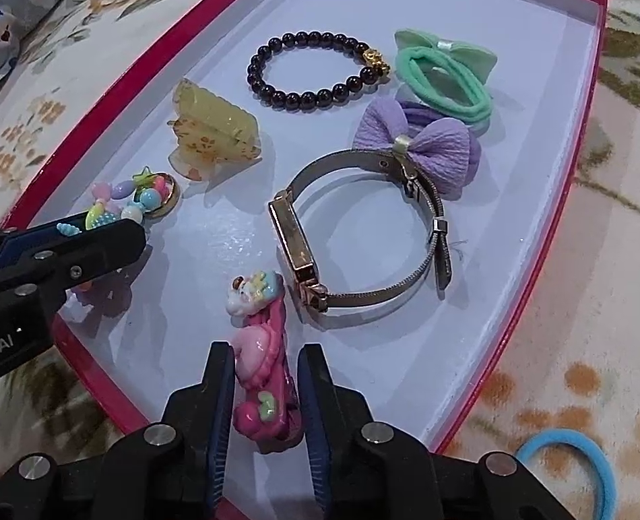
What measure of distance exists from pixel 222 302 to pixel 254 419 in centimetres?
5.3

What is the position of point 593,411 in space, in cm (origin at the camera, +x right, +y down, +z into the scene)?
(8.4, 4.5, 9.9)

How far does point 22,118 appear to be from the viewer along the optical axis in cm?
31.4

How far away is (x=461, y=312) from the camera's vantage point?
127 mm

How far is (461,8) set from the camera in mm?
190

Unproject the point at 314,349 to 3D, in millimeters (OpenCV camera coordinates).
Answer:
(-1, 26, 118)

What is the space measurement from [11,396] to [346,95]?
215 mm

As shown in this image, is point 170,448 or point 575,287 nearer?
point 170,448

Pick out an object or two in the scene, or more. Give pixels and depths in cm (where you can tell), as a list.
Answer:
- pink cartoon hair clip (261, 364): 11.8 cm
- blue hair tie (581, 467)
- rose-gold watch (352, 237): 14.8 cm
- red-rimmed tray (572, 137)

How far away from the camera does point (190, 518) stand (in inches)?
2.49

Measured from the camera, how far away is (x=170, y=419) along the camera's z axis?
3.25 inches

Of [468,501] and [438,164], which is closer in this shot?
[468,501]

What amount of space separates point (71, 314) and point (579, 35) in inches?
11.53

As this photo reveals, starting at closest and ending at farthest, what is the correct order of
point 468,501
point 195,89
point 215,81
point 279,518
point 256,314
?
point 468,501
point 279,518
point 256,314
point 195,89
point 215,81

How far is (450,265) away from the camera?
127 millimetres

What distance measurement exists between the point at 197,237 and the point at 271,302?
5.3 cm

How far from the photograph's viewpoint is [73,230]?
153 mm

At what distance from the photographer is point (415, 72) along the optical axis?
0.509 feet
